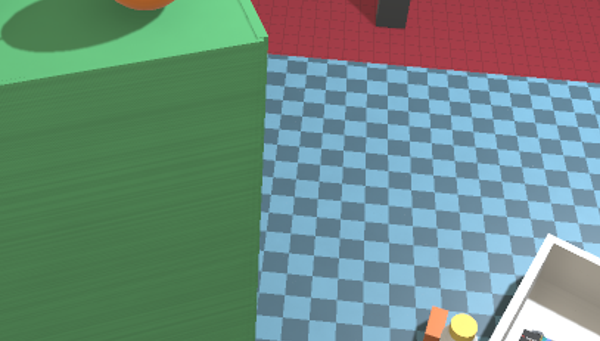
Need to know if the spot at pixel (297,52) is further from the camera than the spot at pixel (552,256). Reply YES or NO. YES
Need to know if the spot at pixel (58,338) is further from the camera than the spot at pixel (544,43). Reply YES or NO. NO
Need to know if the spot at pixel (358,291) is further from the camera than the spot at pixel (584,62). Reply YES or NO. NO
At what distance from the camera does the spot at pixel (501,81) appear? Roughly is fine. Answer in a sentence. The spot at pixel (501,81) is at a depth of 1.4 meters.
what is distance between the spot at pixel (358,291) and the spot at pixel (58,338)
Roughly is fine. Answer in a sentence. In the real scene, the spot at pixel (358,291) and the spot at pixel (58,338) are separated by 0.4 meters, point to point.
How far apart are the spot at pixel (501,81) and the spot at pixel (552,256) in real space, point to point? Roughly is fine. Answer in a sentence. Taking depth into account, the spot at pixel (501,81) and the spot at pixel (552,256) are 0.4 meters apart.
